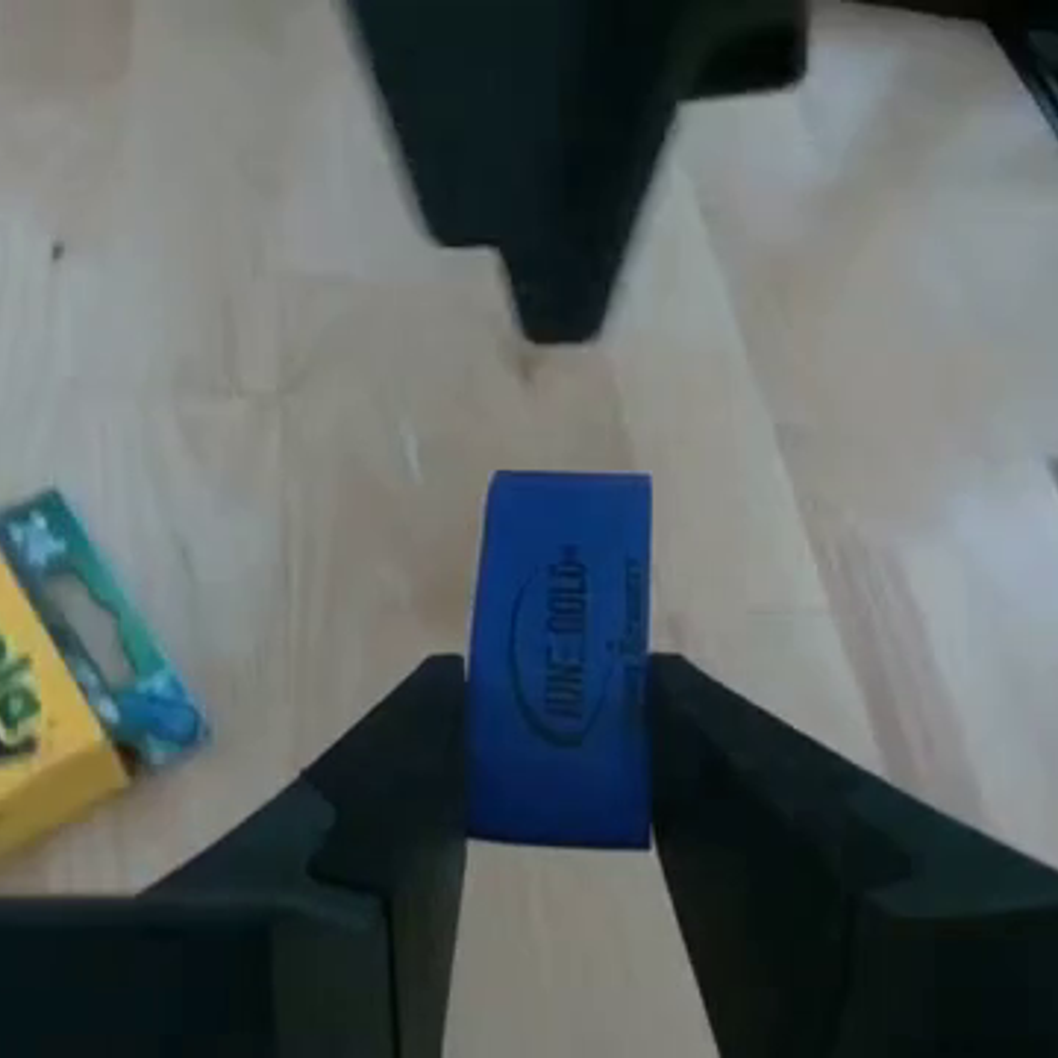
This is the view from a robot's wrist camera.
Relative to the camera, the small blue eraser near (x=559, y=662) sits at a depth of 105 millimeters.
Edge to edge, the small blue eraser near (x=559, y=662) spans 20 millimeters.
